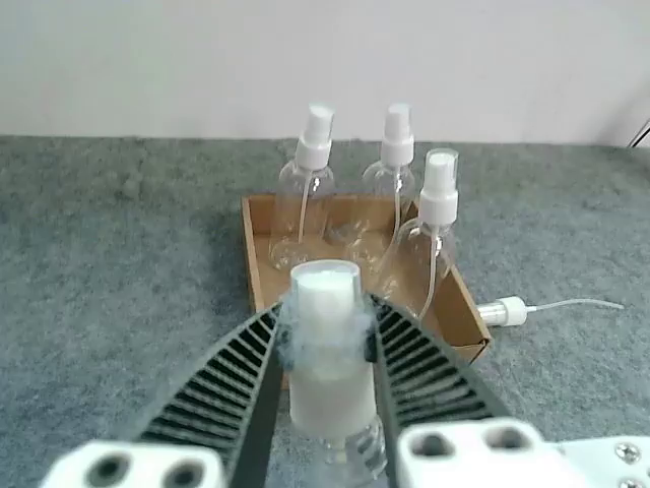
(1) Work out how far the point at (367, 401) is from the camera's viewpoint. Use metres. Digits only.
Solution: 0.126
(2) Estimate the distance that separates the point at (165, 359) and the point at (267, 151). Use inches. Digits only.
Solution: 11.7
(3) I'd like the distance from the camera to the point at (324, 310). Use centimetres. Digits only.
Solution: 11.7
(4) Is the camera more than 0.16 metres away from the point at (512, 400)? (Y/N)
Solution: Y.
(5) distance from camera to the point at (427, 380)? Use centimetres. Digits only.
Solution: 9.7
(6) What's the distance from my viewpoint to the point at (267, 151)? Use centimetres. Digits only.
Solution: 57.0
